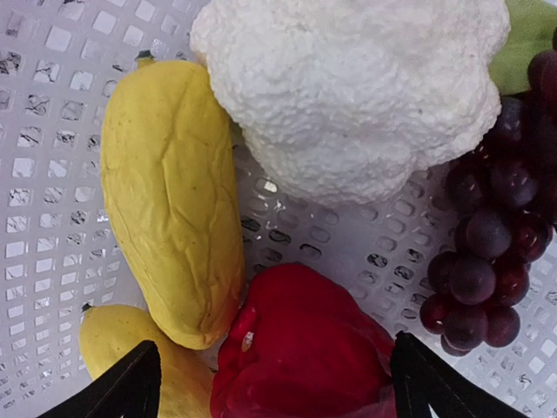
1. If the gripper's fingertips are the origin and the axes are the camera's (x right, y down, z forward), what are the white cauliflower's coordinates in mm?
(17, -76, -32)
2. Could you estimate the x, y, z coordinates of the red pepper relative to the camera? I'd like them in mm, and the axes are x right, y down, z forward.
(10, 46, 85)
